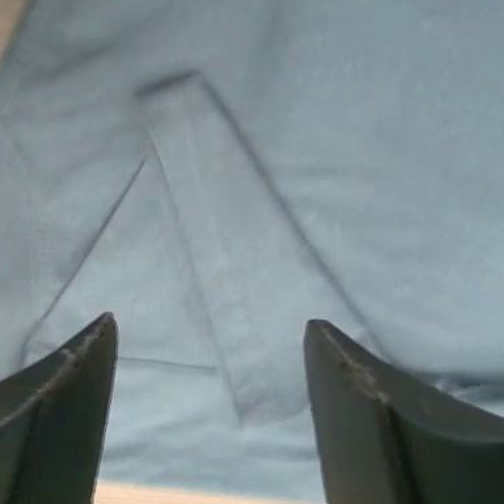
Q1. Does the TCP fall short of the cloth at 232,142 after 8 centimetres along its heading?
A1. yes

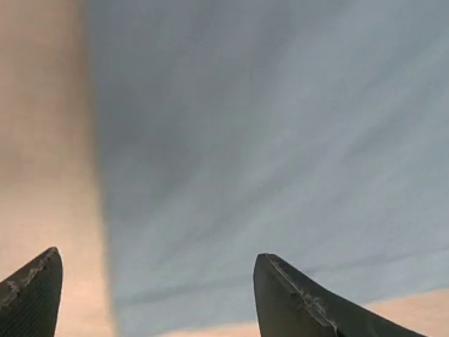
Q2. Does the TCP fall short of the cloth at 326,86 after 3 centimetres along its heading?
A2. yes

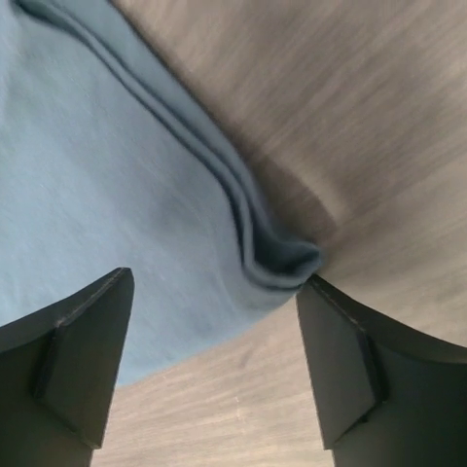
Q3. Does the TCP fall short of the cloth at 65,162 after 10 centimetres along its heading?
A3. no

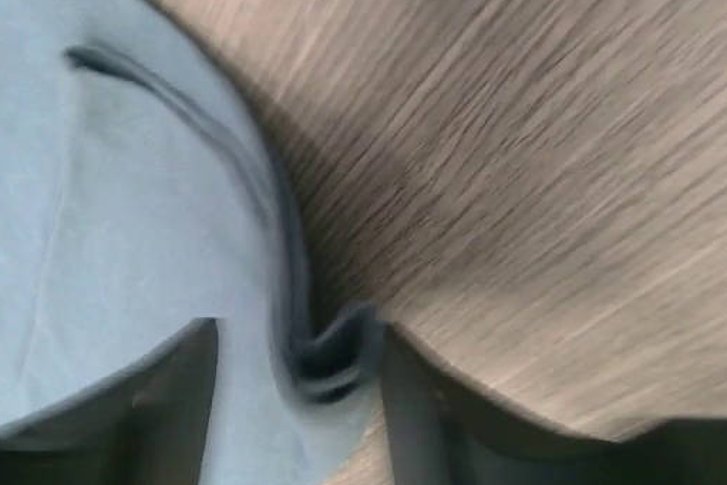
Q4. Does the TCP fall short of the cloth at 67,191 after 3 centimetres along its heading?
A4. yes

